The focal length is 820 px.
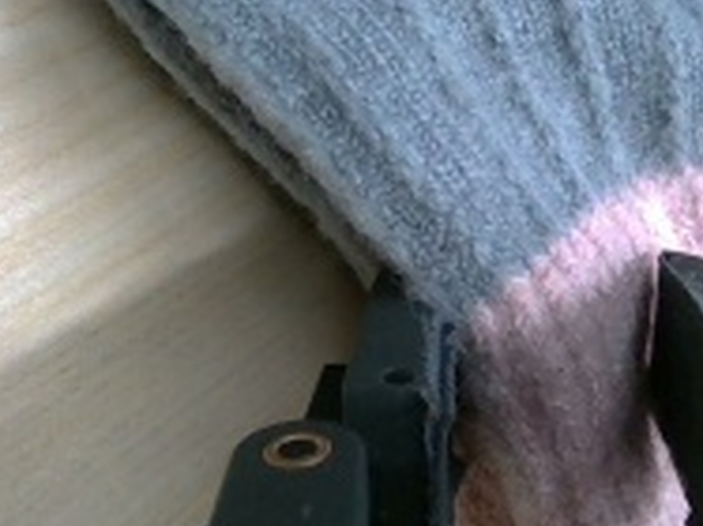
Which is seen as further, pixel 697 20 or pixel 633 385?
pixel 697 20

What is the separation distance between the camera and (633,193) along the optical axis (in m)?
0.11

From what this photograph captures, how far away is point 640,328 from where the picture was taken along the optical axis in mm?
93

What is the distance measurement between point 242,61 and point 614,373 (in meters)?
0.06

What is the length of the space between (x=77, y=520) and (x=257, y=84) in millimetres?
55

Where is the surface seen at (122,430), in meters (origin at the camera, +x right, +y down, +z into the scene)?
(-0.027, 0.020, 0.102)

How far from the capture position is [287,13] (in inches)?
4.14

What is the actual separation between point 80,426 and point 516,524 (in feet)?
0.18

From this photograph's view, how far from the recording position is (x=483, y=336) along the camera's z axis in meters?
0.09

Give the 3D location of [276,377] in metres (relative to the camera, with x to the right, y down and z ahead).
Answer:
(-0.010, 0.016, 0.115)

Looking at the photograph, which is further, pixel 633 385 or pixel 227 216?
pixel 227 216

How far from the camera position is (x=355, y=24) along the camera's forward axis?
0.11m

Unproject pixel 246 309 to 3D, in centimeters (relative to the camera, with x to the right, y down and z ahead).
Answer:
(-1.4, 0.6, 11.6)

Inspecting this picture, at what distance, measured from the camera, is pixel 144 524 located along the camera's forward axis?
100 millimetres

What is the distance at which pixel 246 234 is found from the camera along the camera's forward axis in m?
0.12

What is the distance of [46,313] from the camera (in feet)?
0.33

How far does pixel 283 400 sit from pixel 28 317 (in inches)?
1.32

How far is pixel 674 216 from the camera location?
11.6 cm

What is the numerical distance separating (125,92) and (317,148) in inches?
1.11
